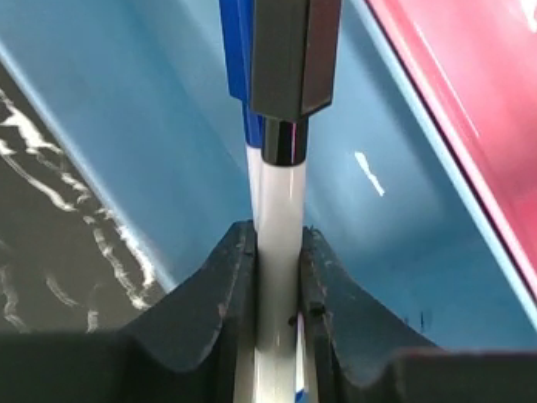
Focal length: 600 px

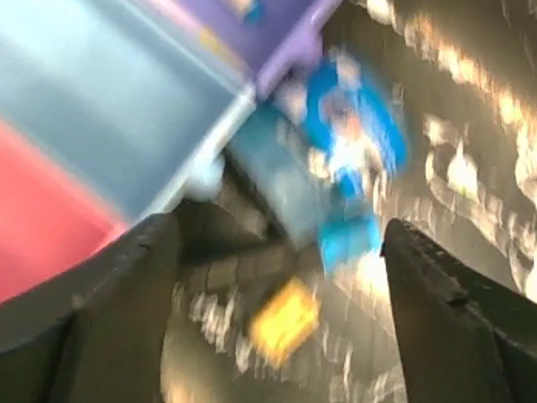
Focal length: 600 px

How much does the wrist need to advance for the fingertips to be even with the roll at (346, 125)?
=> 3.9 inches
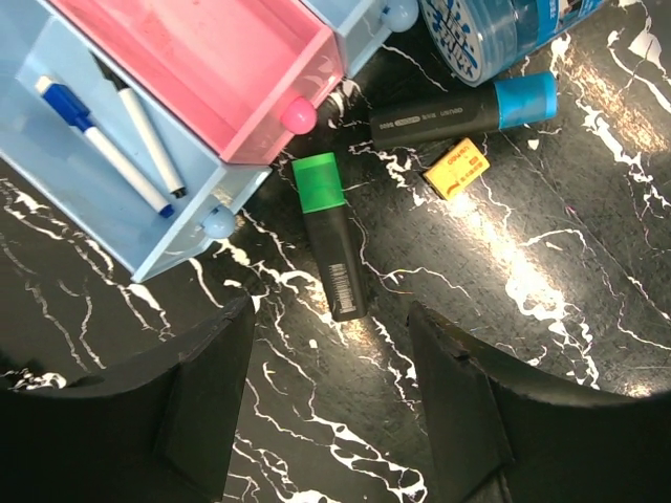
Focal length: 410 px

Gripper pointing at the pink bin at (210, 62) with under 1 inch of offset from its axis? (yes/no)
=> no
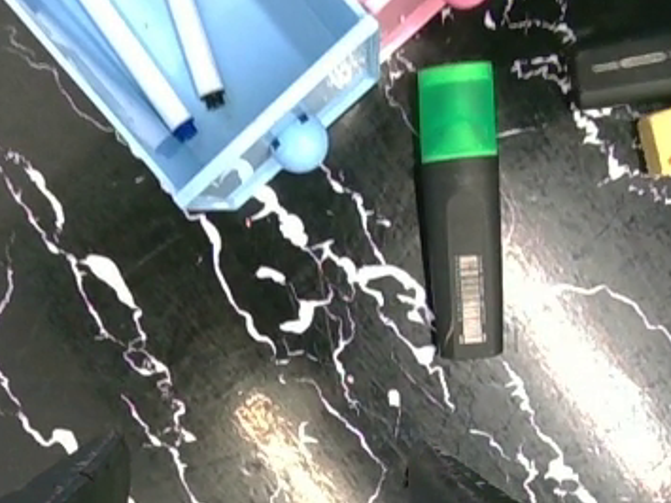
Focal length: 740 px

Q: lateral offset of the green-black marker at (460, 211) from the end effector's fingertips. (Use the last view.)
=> right 2.6 inches
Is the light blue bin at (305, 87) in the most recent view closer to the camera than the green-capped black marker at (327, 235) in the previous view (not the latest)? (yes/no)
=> yes
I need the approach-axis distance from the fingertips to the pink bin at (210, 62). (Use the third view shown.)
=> 6.6 inches
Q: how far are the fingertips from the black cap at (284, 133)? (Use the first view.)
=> 1.9 inches
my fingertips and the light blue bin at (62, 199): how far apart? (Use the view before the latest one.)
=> 6.0 inches
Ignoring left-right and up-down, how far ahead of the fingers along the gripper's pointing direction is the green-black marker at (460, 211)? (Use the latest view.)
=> 5.1 inches
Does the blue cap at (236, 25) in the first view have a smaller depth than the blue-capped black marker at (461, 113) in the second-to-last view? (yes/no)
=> yes
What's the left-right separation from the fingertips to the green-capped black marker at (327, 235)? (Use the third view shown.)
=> left 0.2 inches
